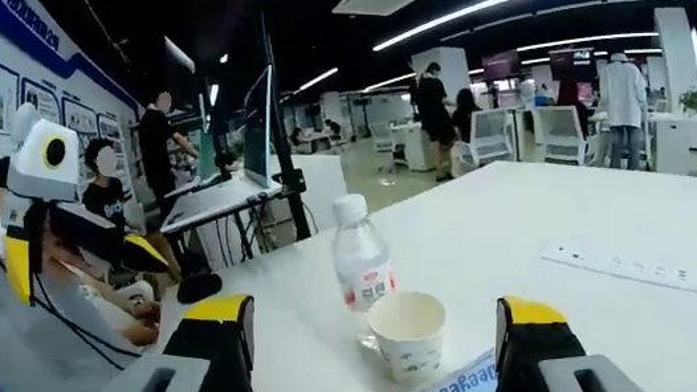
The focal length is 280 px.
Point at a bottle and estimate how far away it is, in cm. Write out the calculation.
Position in the image: (361, 252)
Opposite edges: (338, 277), (392, 263)
Apparent size = √((392 − 338)² + (277 − 263)²) = 56 px
Physical size ≈ 5.5 cm
Depth = focal length × physical size ÷ apparent size = 280 × 5.5 ÷ 56 = 27.5 cm
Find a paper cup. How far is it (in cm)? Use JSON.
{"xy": [404, 319], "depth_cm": 22.5}
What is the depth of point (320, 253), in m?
0.553
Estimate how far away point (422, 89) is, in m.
3.513
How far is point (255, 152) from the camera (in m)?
0.615
